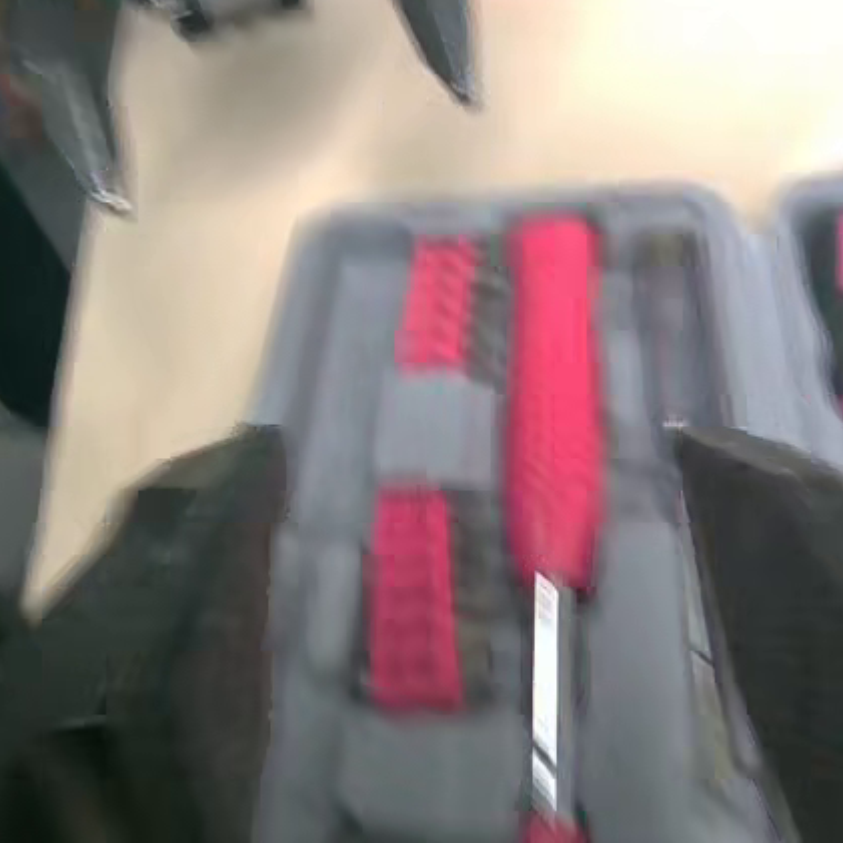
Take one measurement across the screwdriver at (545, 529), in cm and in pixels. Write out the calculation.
Real span ≈ 2.0 cm
Edges: (509, 529), (599, 529)
Span in pixels = 599 − 509 = 90 px
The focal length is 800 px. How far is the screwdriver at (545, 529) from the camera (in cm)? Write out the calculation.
Distance = focal length × real span / span in pixels = 800 × 2.0 / 90 = 17.8 cm
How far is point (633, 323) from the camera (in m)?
0.202
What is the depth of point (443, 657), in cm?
15.9
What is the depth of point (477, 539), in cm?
17.5
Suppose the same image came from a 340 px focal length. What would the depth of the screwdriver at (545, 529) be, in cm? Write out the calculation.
Distance = focal length × real span / span in pixels = 340 × 2.0 / 90 = 7.6 cm
